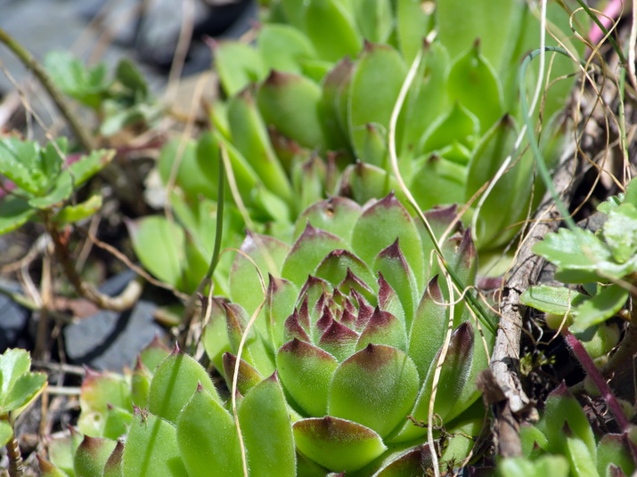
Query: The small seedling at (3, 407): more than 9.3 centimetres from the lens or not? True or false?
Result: True.
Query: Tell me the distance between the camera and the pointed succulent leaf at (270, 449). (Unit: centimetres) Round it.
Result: Roughly 20 centimetres.
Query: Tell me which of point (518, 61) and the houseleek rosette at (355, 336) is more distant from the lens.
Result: Point (518, 61) is further away.
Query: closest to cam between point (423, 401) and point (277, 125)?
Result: Should be point (423, 401).
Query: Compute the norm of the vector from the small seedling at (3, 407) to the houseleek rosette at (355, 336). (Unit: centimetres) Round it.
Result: My estimate is 7 centimetres.
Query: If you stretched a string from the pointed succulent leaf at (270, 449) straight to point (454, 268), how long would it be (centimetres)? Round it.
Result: Roughly 5 centimetres in a straight line.
